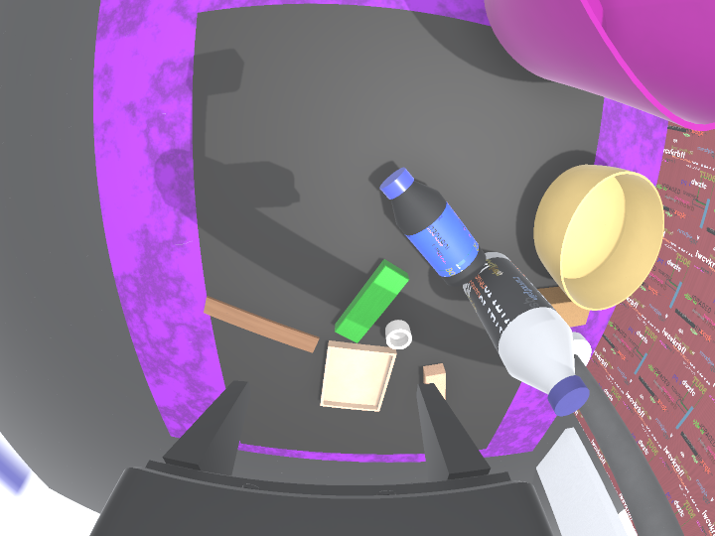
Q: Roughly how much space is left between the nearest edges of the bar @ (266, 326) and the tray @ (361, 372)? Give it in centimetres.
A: approx. 1.2 cm
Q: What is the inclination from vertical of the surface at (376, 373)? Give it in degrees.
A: approx. 90°
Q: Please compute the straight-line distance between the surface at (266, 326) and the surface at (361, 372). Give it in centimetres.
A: approx. 13.8 cm
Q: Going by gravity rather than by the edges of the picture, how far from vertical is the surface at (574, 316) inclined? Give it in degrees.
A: approx. 90°
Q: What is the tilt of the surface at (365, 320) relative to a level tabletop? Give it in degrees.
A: approx. 0°
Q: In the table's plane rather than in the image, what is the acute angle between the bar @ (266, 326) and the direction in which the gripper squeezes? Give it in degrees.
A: approx. 23°
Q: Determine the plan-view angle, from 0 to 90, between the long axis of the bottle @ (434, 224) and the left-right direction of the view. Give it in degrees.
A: approx. 49°
